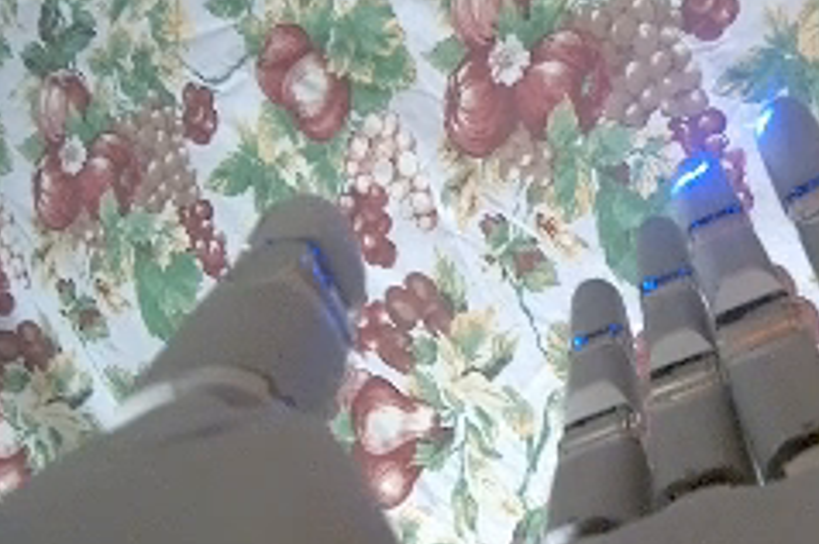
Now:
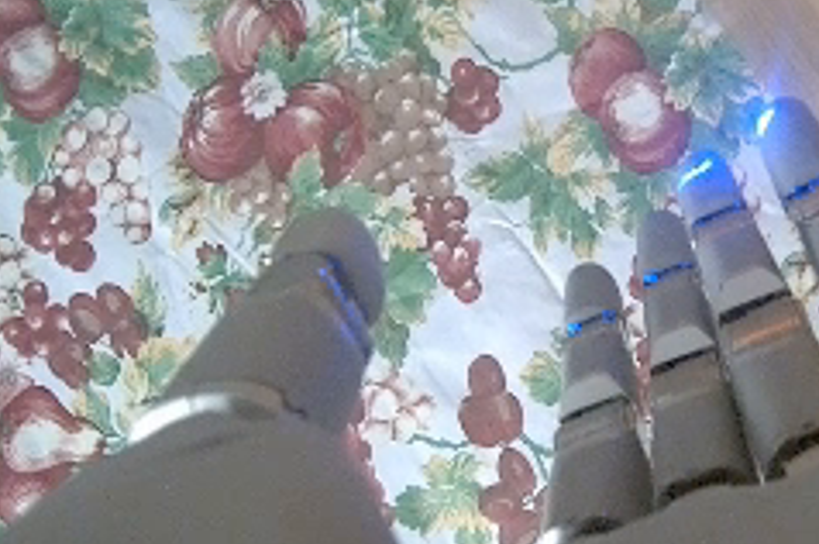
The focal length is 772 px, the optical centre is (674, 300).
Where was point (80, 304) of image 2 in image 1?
[394, 297]
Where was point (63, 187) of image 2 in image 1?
[358, 195]
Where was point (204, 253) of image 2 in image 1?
[488, 225]
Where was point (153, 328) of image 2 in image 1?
[457, 306]
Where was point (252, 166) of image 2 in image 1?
[512, 132]
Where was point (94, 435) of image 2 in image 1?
[429, 412]
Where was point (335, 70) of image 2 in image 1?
[569, 16]
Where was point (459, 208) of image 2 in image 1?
[716, 120]
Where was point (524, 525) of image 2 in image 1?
out of view
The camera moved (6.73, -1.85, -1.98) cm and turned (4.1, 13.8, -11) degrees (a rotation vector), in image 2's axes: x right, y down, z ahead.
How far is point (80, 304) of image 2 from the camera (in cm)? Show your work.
Match in image 1: (394, 297)
Lens distortion: small
Without the rotation = (394, 297) rotated by (-4.1, -13.8, 11) degrees = (161, 276)
Shift in x = 161 - 80 = 81 px
Pixels from centre = 161 - 674 = -513 px
Depth = (focal length × move right - pixels from centre × move ahead) / shift = (772 × 6.73 - (-513) × (-1.98)) / 81 = (5195.56 - 1015.74) / 81 = 4179.82 / 81 = 51.6 cm
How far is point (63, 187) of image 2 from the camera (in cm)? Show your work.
Match in image 1: (358, 195)
Lens distortion: small, but non-square pixels can throw off triangulation
Estimated depth ≈ 52.6 cm
